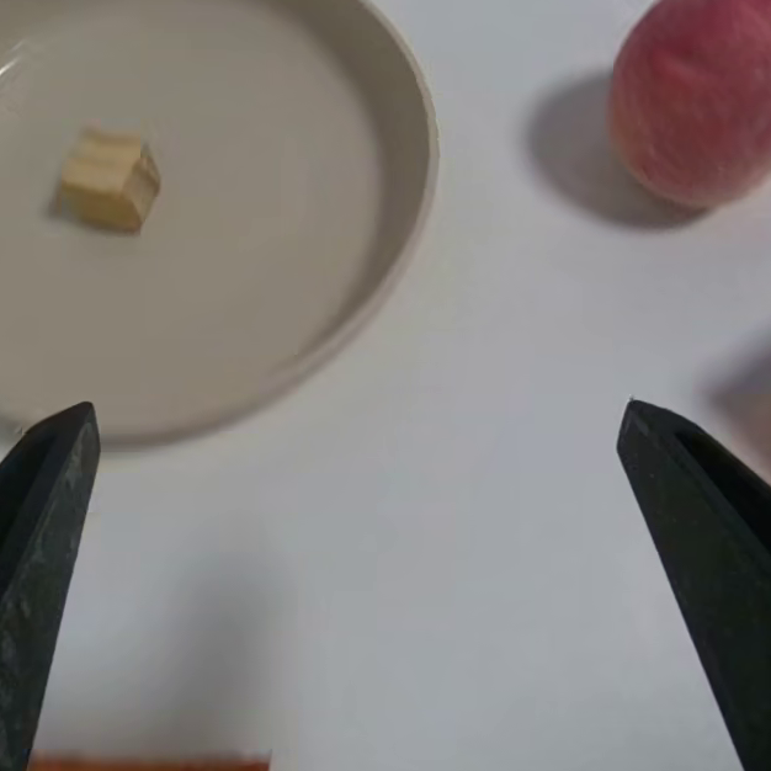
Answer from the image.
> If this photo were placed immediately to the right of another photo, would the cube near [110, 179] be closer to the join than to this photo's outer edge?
yes
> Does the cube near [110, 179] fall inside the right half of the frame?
no
